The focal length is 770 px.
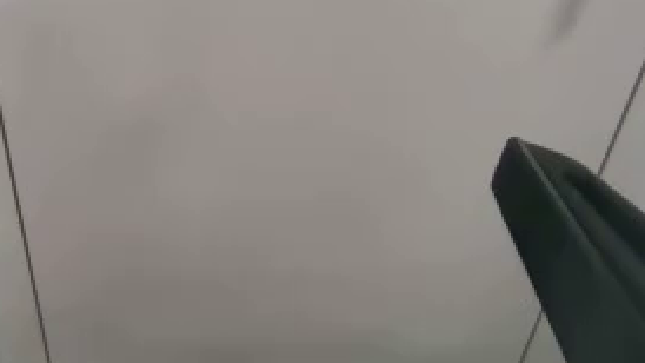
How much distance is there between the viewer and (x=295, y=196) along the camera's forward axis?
2.181 feet

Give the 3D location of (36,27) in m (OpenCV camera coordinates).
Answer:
(-0.201, -0.110, 0.518)

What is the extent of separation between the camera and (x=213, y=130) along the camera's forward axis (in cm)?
60.3

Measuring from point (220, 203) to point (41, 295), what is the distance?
19.4 cm

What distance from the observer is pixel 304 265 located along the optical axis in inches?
28.32

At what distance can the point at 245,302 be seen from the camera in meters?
0.739

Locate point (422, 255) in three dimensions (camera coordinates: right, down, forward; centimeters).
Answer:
(8.7, 6.8, 73.1)

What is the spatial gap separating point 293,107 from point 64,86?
0.176 meters

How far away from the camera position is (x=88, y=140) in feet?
1.917

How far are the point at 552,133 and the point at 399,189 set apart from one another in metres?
0.125

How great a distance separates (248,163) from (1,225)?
0.216 m

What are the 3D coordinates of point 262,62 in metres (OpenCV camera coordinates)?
(-0.046, -0.088, 0.574)

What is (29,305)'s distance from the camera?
67.9 centimetres

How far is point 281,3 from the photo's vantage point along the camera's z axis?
0.549 metres

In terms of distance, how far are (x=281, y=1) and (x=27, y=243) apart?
30.1cm

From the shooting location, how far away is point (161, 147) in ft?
1.976

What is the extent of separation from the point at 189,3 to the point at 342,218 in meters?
0.245

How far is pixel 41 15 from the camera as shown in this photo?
1.687 feet
